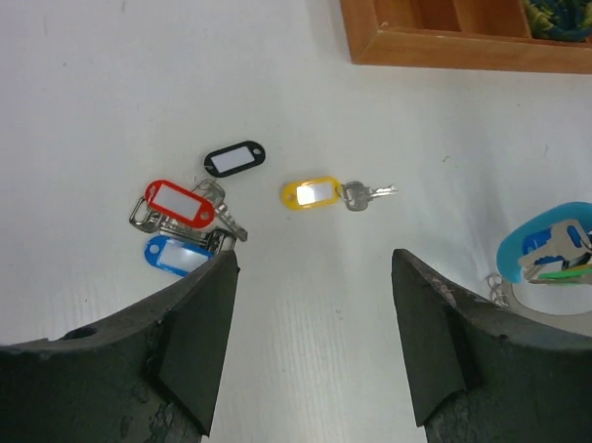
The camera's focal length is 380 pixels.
Input: From the red-tagged key @ <170, 199>, is the gripper toward the left or right edge of the image?
Output: Right
Input: Which horizontal direction does the red-tagged key @ <170, 199> take toward the yellow-tagged key @ <319, 191> in this image, right or left?
Output: Right
